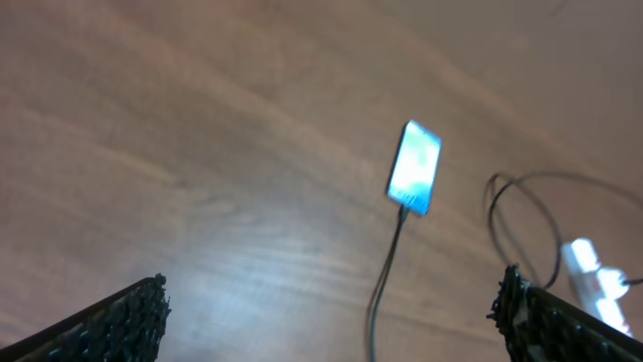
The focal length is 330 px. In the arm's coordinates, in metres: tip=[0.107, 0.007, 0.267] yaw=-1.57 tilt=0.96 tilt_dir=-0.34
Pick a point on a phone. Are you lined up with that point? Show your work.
Phone: at (412, 181)
Spot straight below the gripper: (197, 318)
Error right in the image ≈ 0.288 m
Error up in the image ≈ 0.207 m
Image right, in the arm's axes = (cos(yaw), sin(yaw)) = (cos(-1.57), sin(-1.57)) = (0.001, -1.000)
Image up, in the arm's axes = (-sin(yaw), cos(yaw)) = (1.000, 0.001)
Move = error right * image right + error up * image up = 0.288 * (0.001, -1.000) + 0.207 * (1.000, 0.001) = (0.207, -0.288) m
New position = tip + move = (0.107, 0.007) + (0.207, -0.288) = (0.314, -0.281) m
Length of the move = sqrt(0.207^2 + (-0.288)^2) = 0.355 m
Lined up (within 0.02 m)? 0.355 >= 0.02, so no
